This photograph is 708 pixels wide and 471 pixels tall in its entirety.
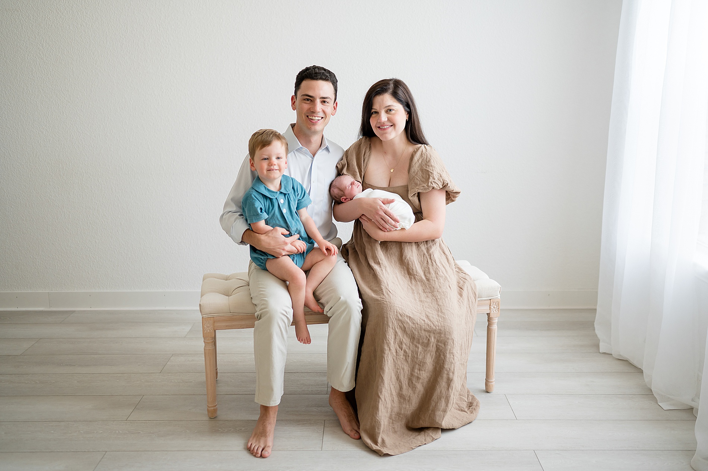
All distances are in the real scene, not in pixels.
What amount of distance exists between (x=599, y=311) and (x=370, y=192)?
1444 mm

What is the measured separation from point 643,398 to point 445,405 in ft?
2.91

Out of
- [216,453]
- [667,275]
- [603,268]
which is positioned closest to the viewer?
[216,453]

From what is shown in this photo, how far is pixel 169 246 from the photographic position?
3061mm

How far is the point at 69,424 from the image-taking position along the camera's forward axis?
1.92 metres

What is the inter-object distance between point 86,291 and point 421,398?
2185mm

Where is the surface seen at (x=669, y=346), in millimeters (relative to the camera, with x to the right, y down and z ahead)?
(1218, 430, 2055)

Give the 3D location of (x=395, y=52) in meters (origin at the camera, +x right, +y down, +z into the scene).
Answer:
(0.23, -0.99, 2.89)

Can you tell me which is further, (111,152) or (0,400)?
(111,152)

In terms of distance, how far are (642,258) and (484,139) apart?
105 centimetres

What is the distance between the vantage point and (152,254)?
10.1 ft

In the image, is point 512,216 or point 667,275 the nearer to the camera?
point 667,275

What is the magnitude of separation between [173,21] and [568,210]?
7.95 feet

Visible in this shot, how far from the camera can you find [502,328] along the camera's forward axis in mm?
2842

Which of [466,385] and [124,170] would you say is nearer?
[466,385]

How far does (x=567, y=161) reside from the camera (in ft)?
9.87

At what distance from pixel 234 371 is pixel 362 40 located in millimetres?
1831

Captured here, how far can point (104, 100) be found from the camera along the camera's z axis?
288 cm

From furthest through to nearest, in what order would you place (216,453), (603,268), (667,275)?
(603,268) > (667,275) > (216,453)

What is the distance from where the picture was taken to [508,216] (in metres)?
3.07

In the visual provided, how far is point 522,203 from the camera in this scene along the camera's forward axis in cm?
306

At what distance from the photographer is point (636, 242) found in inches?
94.8

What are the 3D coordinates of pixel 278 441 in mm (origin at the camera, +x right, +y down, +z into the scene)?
(-258, 709, 1828)
